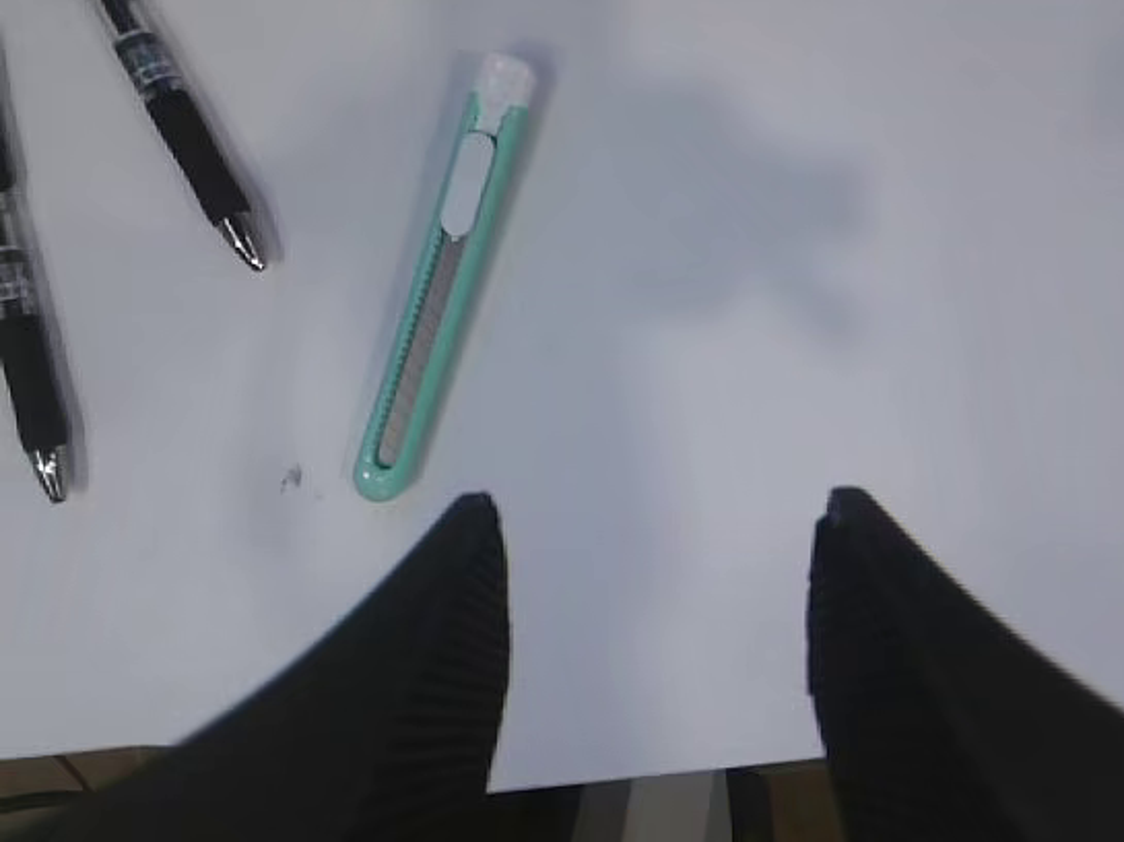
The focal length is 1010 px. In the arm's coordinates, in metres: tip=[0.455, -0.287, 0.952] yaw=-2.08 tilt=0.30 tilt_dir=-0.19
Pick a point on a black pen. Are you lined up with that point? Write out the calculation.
Black pen: at (145, 67)
Spot straight below the gripper: (700, 316)
Gap right in the picture: about -0.153 m
Gap up in the picture: about 0.068 m
Picture right, in the arm's axes = (cos(yaw), sin(yaw)) = (cos(-2.08), sin(-2.08)) = (-0.487, -0.873)
Picture up, in the arm's axes = (-sin(yaw), cos(yaw)) = (0.873, -0.487)
Move = gap right * picture right + gap up * picture up = -0.153 * (-0.487, -0.873) + 0.068 * (0.873, -0.487) = (0.134, 0.100) m
Target = tip + move = (0.455, -0.287) + (0.134, 0.100) = (0.589, -0.187) m
Length of the move = sqrt(0.134^2 + 0.100^2) = 0.167 m
Lined up (within 0.02 m)? 0.167 >= 0.02, so no
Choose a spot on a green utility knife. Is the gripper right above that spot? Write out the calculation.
Green utility knife: at (427, 337)
Spot straight below the gripper: (700, 316)
Gap right in the picture: about -0.075 m
Gap up in the picture: about -0.005 m
Picture right, in the arm's axes = (cos(yaw), sin(yaw)) = (cos(-2.08), sin(-2.08)) = (-0.487, -0.873)
Picture up, in the arm's axes = (-sin(yaw), cos(yaw)) = (0.873, -0.487)
Move = gap right * picture right + gap up * picture up = -0.075 * (-0.487, -0.873) + (-0.005) * (0.873, -0.487) = (0.032, 0.068) m
Target = tip + move = (0.455, -0.287) + (0.032, 0.068) = (0.487, -0.219) m
Length of the move = sqrt(0.032^2 + 0.068^2) = 0.075 m
Lined up (within 0.02 m)? 0.075 >= 0.02, so no
